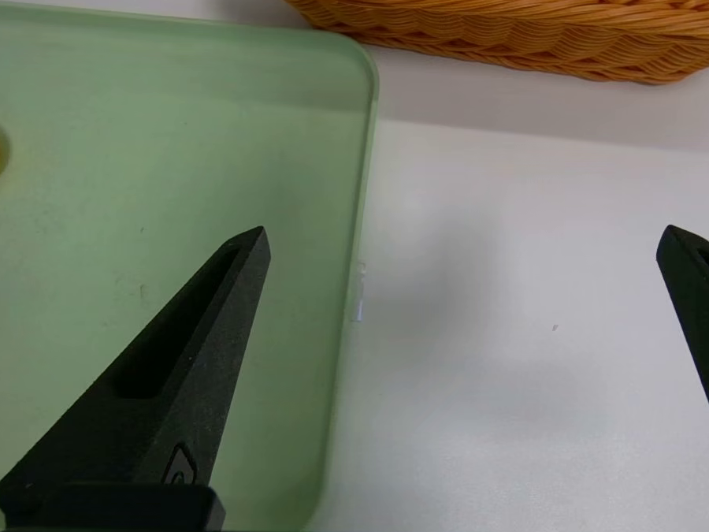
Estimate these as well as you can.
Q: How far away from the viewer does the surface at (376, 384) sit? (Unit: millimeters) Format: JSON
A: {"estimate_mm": 253}
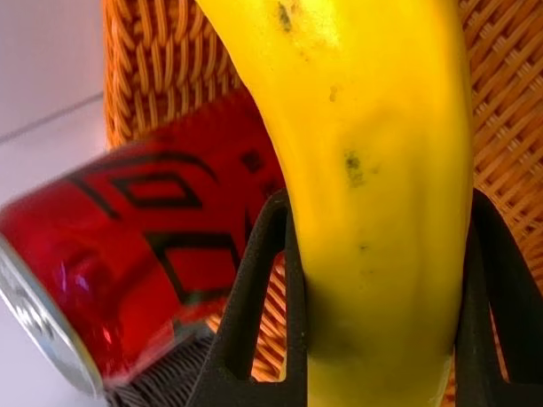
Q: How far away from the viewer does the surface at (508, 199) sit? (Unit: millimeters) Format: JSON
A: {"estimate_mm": 206}
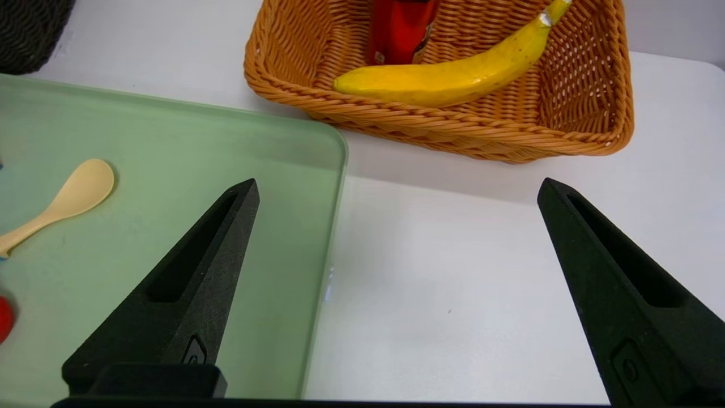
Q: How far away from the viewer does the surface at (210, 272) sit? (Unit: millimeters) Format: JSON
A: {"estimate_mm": 82}
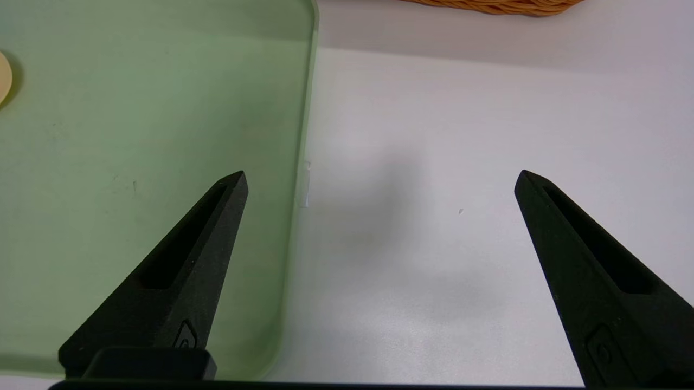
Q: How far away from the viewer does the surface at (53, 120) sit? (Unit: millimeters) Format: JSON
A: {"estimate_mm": 233}
